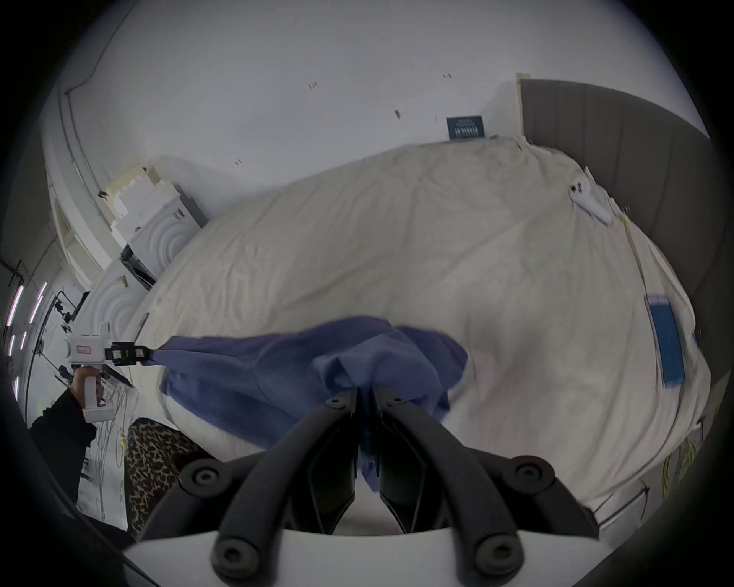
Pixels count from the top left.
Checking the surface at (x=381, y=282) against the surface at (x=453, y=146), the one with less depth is the surface at (x=381, y=282).
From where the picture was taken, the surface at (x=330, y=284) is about 37.3 cm away.
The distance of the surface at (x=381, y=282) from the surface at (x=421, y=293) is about 6.7 cm.
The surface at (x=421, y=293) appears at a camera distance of 30.1 cm.
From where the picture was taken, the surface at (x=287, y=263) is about 46.1 cm away.
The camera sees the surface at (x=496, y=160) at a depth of 50.2 cm.
